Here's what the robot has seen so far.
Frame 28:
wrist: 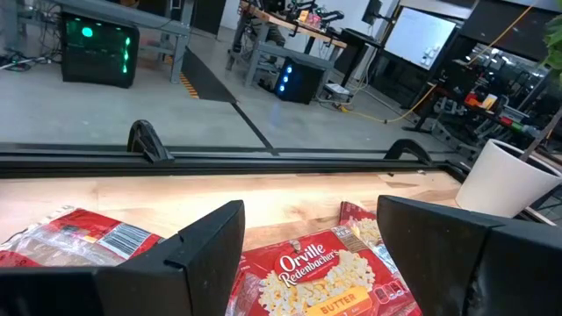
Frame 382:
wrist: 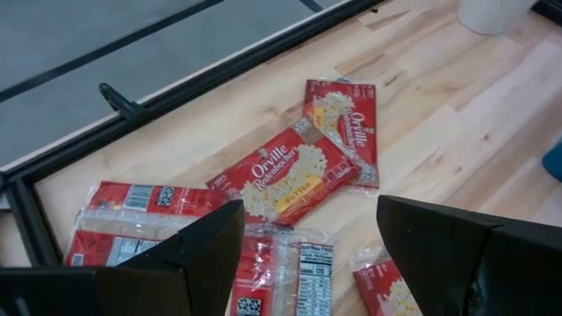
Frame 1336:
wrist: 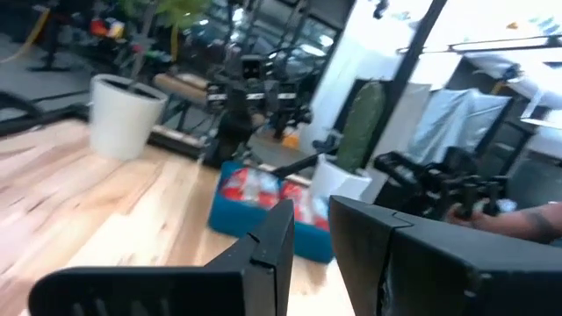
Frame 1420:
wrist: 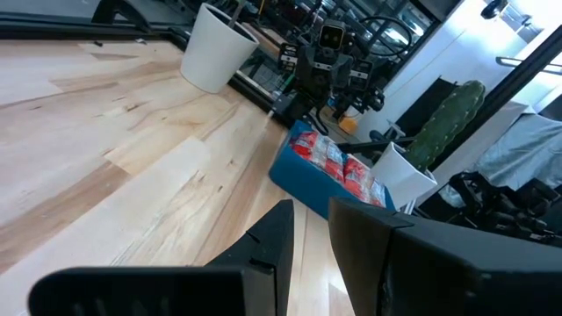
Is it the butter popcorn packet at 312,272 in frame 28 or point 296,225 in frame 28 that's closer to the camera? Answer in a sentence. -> I'd say the butter popcorn packet at 312,272 in frame 28.
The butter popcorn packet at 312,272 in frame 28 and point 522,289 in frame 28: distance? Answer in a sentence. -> My estimate is 232mm.
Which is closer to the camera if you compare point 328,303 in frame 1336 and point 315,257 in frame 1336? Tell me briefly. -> Looks like point 328,303 in frame 1336.
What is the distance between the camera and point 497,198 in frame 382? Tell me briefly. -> Estimated at 353mm.
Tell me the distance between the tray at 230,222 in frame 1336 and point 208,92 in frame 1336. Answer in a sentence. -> I'd say 270mm.
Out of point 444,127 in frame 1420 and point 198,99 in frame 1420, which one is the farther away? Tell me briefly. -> Point 444,127 in frame 1420, by depth.
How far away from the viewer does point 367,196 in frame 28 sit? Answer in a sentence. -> I'd say 457mm.
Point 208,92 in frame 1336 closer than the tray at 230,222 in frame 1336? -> No.
